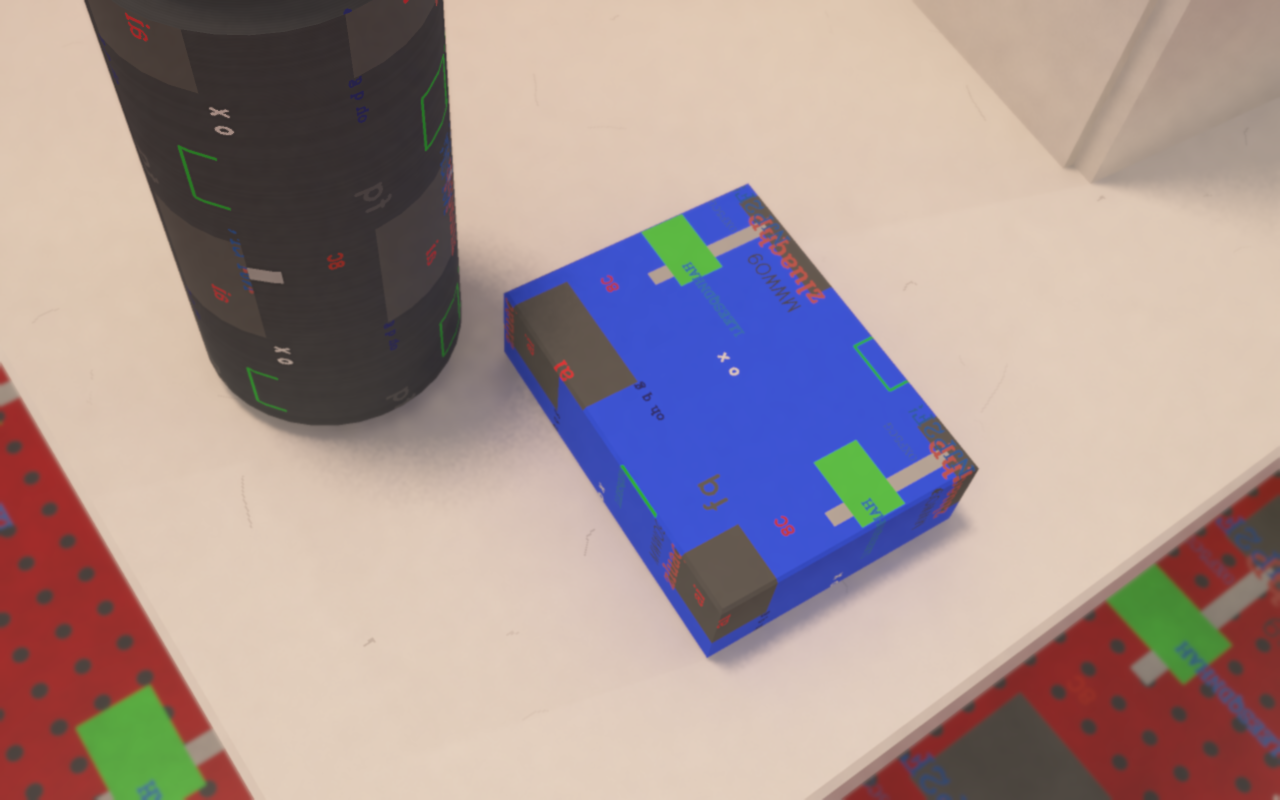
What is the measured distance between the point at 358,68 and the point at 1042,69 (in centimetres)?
21.8

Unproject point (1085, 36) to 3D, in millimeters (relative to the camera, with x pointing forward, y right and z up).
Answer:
(362, 115, 94)

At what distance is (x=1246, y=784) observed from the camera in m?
0.958

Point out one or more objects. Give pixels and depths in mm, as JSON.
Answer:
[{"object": "box", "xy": [732, 414], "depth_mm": 311}]

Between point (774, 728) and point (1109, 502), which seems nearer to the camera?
point (774, 728)

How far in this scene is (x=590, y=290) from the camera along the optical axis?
32.6 cm

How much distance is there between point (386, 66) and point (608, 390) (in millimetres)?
98

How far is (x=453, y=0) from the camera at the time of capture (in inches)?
16.01

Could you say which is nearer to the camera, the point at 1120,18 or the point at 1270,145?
the point at 1120,18

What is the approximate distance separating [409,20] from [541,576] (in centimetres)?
13.2

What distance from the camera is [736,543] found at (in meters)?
0.295

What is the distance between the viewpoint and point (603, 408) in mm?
310

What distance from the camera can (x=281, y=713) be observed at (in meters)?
0.296

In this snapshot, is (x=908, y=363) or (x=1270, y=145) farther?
(x=1270, y=145)

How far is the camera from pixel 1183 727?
0.975 metres

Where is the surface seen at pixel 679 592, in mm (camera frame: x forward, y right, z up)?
(306, 9, -42)

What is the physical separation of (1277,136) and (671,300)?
200mm

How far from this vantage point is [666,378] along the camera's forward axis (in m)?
0.315
